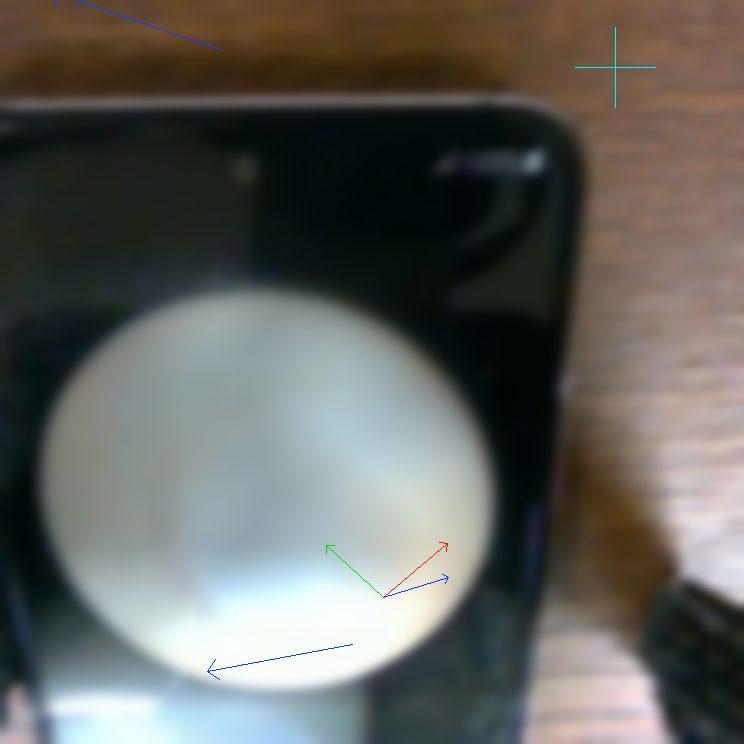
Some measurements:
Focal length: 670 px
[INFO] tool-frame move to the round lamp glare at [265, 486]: left by 1 cm; up by 3 cm; back by 1 cm
